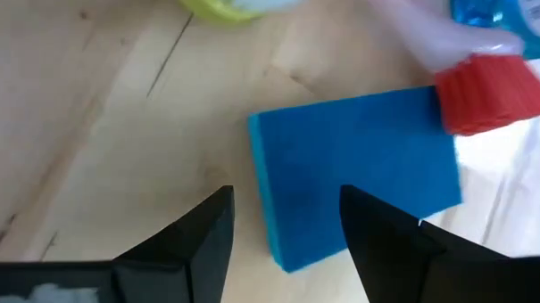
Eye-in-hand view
What is the distance between the camera and the flat blue rectangular sponge located at (357, 171)?
(a) 4.8 inches
(b) 9.2 inches
Answer: (a) 4.8 inches
The spot at pixel (398, 133) closer than the spot at pixel (475, 192)?
(a) Yes
(b) No
Answer: (a) Yes
Need the farther of the spot at pixel (432, 19) and the spot at pixel (267, 280) from the camera.
(a) the spot at pixel (432, 19)
(b) the spot at pixel (267, 280)
Answer: (a) the spot at pixel (432, 19)
What's the depth to the spot at pixel (50, 41)?
(a) 1.3 inches
(b) 3.4 inches
(c) 0.8 inches
(d) 2.1 inches
Answer: (b) 3.4 inches
